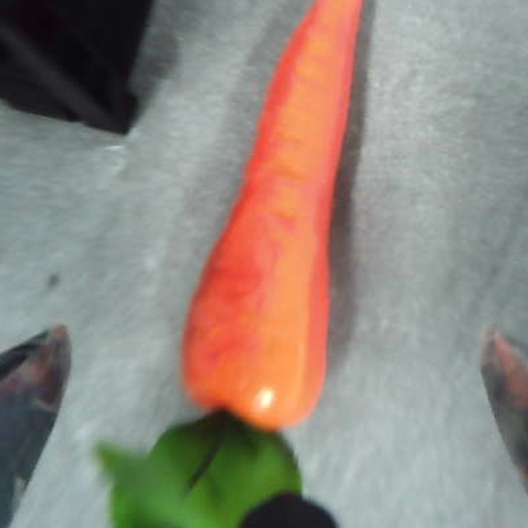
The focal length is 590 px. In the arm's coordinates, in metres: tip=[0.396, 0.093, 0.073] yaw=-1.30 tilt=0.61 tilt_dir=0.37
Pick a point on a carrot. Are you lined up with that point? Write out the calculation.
Carrot: at (256, 337)
Where the gripper would land, going straight down: (284, 345)
Error right in the picture ≈ -0.007 m
Error up in the picture ≈ 0.002 m
Picture right, in the arm's axes = (cos(yaw), sin(yaw)) = (cos(-1.30), sin(-1.30)) = (0.267, -0.964)
Picture up, in the arm's axes = (-sin(yaw), cos(yaw)) = (0.964, 0.267)
Move = error right × picture right + error up × picture up = -0.007 × (0.267, -0.964) + 0.002 × (0.964, 0.267) = (0.000, 0.007) m
New position = tip + move = (0.396, 0.093) + (0.000, 0.007) = (0.396, 0.100) m
Distance to move = √(0.000² + 0.007²) = 0.007 m
Lined up (within 0.02 m)? 0.007 < 0.02, so yes
